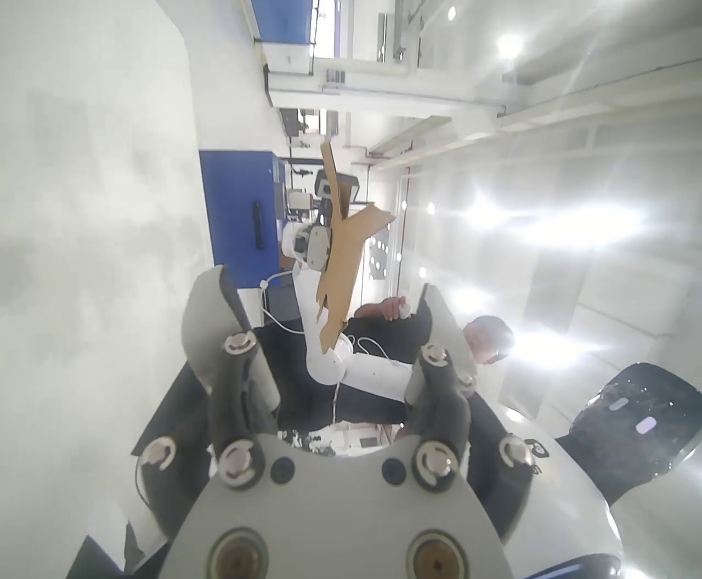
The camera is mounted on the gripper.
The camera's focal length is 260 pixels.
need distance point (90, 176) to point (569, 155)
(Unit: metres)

5.56

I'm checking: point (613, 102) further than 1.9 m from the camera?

Yes

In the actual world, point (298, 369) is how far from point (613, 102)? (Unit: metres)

5.18

